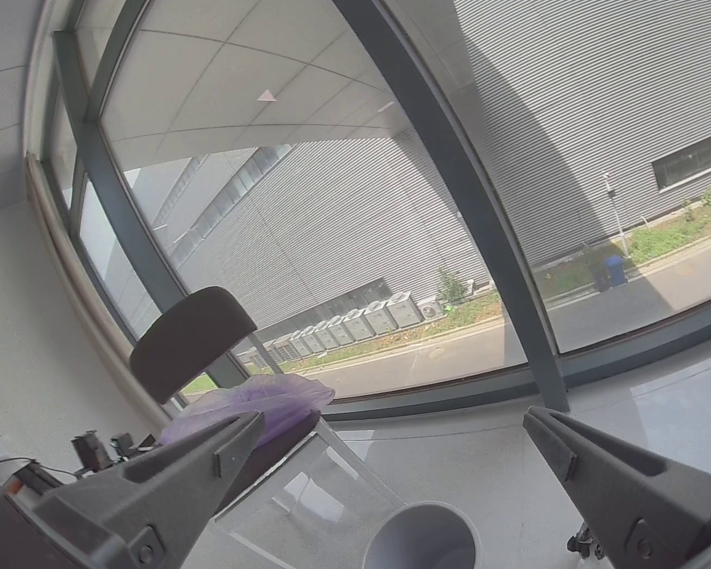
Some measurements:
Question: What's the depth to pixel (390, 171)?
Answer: Maybe 68.0 cm.

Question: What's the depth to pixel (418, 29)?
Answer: Maybe 46.7 cm.

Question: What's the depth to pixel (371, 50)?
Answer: Maybe 43.0 cm.

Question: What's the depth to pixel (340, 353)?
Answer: Maybe 109.6 cm.

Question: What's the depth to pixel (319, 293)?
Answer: Maybe 98.3 cm.

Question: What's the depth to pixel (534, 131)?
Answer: Maybe 48.3 cm.

